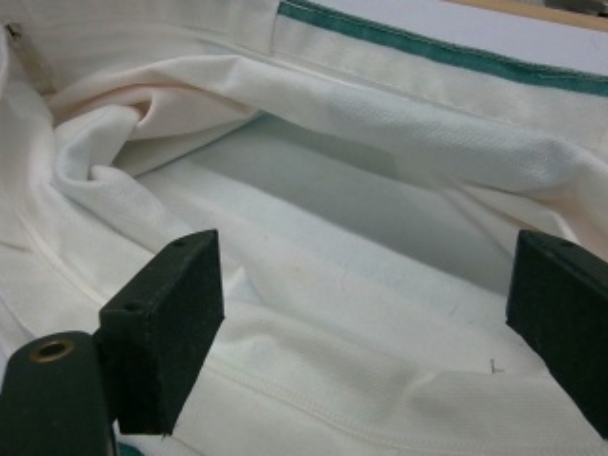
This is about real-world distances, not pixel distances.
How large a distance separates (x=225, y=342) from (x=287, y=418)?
1.30 inches

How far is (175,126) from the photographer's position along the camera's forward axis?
0.21m

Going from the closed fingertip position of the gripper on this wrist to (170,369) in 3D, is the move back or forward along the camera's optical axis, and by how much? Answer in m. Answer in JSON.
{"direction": "back", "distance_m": 0.039}

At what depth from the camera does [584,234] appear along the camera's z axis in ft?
0.46

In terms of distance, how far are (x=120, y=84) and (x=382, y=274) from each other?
0.15m

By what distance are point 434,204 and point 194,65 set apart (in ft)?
0.42

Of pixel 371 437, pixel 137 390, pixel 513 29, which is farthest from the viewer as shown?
pixel 513 29

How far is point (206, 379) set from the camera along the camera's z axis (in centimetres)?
13.1

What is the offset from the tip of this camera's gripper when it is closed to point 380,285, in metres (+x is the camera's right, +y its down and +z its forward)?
(0.016, 0.017, 0.056)

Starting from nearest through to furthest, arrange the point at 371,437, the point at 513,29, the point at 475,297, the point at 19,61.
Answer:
the point at 371,437
the point at 475,297
the point at 19,61
the point at 513,29

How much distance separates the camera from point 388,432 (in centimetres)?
12.7

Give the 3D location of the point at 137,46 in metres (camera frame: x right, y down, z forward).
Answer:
(-0.085, -0.093, 0.217)

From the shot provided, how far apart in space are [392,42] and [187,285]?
0.15 meters

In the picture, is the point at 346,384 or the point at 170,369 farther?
the point at 346,384

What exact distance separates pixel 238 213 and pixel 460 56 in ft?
0.40

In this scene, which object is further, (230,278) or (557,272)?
(230,278)

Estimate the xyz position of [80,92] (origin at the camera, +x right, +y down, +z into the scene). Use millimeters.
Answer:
(-111, -68, 212)

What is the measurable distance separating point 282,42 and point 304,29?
1.3 cm

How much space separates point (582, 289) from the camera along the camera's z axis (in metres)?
0.07

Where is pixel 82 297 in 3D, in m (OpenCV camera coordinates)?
(-0.086, 0.027, 0.166)

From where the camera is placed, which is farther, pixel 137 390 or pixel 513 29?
pixel 513 29

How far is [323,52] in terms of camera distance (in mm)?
197

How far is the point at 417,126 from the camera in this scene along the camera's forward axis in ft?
0.50

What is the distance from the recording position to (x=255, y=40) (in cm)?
20.9

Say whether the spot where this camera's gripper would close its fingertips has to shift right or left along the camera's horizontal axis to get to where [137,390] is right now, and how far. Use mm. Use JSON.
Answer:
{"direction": "left", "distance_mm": 43}

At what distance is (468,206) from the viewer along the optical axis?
0.622 ft

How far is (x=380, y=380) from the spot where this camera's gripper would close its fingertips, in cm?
5.2
